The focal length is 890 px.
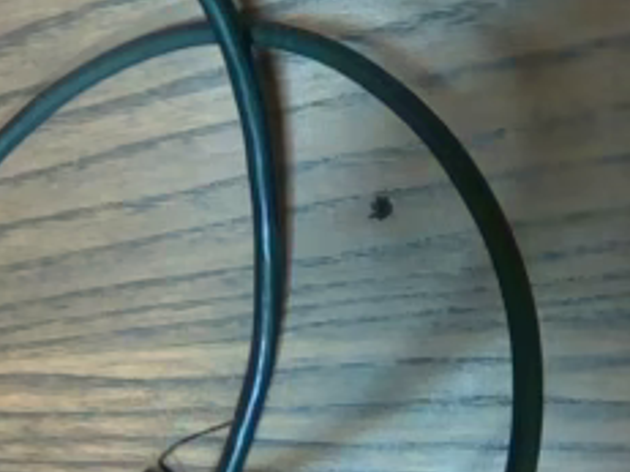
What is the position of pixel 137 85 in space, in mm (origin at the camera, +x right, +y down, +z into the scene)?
(-32, -27, 157)

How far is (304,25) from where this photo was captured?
146mm

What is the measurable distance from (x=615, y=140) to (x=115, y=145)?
86 mm

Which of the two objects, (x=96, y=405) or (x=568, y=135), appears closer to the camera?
(x=568, y=135)

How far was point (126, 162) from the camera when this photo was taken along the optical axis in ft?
0.53

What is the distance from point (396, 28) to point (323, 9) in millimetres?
12

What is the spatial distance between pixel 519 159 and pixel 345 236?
0.108 ft

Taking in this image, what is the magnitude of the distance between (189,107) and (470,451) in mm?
82

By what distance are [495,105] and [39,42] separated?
81mm

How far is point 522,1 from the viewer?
13.8cm

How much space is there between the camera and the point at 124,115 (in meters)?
0.16

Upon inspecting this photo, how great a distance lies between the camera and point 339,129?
152 millimetres

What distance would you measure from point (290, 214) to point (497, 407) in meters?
0.05

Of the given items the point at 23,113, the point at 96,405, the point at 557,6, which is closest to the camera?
the point at 557,6

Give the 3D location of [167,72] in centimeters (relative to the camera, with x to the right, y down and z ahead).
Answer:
(-2.6, -2.9, 15.4)

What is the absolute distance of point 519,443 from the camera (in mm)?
164

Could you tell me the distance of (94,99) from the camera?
0.523ft

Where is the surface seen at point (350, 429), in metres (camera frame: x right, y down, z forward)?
(0.007, 0.037, 0.174)

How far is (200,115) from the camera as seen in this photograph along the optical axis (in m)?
0.16

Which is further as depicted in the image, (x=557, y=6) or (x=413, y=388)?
(x=413, y=388)

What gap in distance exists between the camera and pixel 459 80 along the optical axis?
0.474 feet

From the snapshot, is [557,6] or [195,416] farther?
[195,416]

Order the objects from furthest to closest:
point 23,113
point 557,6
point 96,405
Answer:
point 96,405
point 23,113
point 557,6
